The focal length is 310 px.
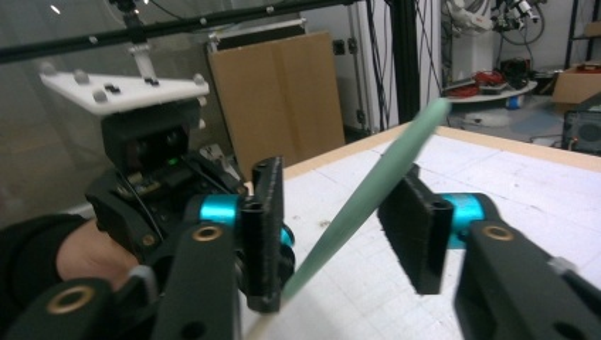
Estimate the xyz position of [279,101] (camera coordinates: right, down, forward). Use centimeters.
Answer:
(-12.4, -43.6, 193.3)

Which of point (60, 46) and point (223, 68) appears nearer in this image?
point (60, 46)

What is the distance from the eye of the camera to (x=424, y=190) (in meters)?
0.084

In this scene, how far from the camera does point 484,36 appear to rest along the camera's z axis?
2655 mm

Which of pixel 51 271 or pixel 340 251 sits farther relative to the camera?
pixel 340 251

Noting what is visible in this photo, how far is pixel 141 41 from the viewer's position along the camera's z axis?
1.008 metres

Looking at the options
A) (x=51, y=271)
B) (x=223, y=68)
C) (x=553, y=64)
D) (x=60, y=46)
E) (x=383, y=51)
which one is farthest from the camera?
(x=553, y=64)

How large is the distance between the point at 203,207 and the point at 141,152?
0.112 m

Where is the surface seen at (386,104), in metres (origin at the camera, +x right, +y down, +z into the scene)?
(0.387, -0.298, 1.373)

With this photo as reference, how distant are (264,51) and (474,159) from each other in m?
1.565

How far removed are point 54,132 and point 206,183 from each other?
2.501 m

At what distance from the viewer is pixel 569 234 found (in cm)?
31.5

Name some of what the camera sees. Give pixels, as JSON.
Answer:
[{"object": "handle", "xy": [369, 191]}]

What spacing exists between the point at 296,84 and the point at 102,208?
185.0cm

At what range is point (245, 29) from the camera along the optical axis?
1994 millimetres

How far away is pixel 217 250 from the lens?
0.211ft

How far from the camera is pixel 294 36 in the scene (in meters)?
2.060

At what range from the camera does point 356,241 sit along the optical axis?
377 mm
